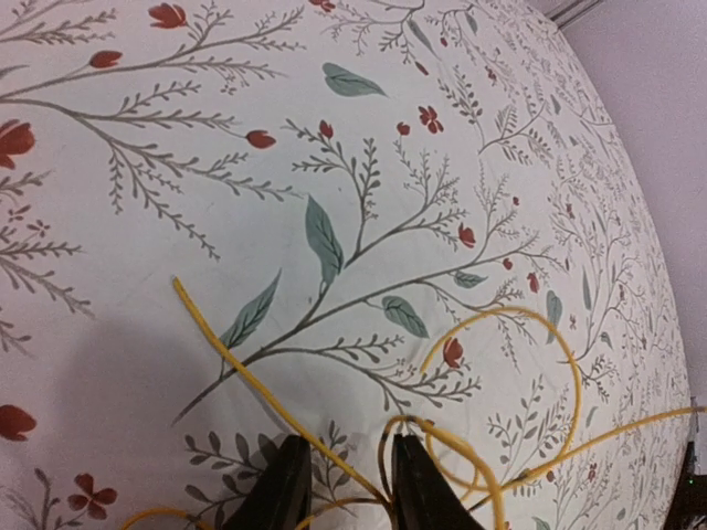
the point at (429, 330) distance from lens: 13 cm
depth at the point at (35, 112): 8 cm
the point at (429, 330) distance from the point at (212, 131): 10 cm
